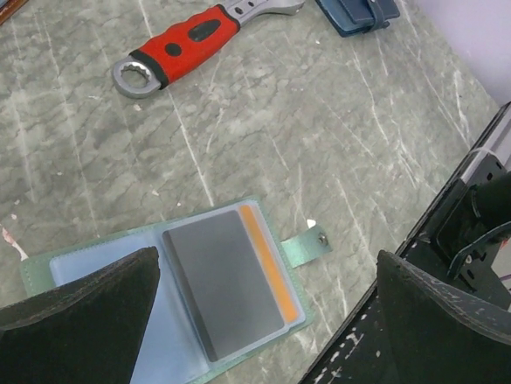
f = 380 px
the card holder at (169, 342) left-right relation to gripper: left
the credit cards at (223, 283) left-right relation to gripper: left
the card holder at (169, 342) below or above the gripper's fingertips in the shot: below
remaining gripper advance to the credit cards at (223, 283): 0.035 meters
